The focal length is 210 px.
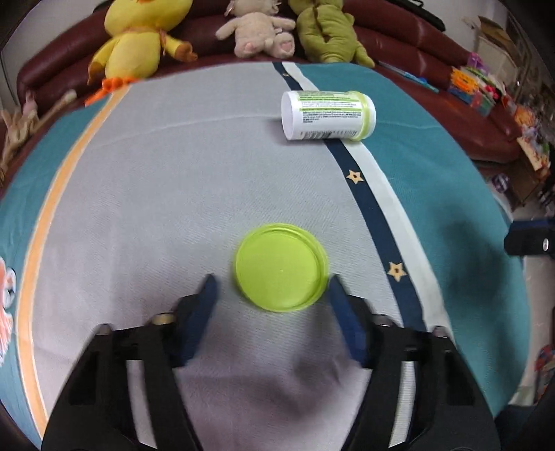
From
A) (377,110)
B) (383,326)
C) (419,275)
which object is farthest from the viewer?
(377,110)

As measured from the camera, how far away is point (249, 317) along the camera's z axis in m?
0.116

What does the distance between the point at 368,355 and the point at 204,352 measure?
88mm

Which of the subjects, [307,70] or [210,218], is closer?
[210,218]

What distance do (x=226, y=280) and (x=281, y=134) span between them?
156mm

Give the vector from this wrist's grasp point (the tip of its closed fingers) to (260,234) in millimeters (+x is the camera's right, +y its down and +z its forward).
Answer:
(-7, -29, 7)

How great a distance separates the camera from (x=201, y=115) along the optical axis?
225mm

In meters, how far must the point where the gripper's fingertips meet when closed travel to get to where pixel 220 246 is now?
0.041

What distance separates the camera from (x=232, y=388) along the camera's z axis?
0.304ft

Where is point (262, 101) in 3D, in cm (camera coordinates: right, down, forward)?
(-1.2, -16.4, 24.6)

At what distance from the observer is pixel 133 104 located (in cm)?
26.0

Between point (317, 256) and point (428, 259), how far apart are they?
100 millimetres

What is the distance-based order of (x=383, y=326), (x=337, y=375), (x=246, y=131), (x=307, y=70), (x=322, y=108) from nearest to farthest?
(x=383, y=326) → (x=337, y=375) → (x=322, y=108) → (x=246, y=131) → (x=307, y=70)

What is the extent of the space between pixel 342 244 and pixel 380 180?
0.085 meters

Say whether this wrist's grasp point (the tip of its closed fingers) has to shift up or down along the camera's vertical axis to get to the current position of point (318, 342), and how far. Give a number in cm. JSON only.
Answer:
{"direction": "down", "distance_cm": 3.3}

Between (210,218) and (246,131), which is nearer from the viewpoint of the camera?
(210,218)

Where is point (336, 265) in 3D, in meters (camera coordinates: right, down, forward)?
(0.043, 0.026, 0.136)

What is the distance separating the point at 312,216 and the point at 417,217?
10.2cm

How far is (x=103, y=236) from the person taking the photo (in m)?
0.136

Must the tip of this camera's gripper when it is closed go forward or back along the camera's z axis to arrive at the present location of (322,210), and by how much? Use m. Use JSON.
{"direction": "forward", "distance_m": 0.028}

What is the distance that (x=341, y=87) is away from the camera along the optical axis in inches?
11.75

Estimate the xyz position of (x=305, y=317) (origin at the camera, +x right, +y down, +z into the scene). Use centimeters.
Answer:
(2.0, 5.4, 11.8)

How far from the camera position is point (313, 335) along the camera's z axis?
112mm

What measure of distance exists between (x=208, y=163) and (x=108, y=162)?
0.132 meters

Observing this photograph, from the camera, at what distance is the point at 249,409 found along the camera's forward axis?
0.086 metres

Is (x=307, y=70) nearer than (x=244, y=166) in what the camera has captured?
No

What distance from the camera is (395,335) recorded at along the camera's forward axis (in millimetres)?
64
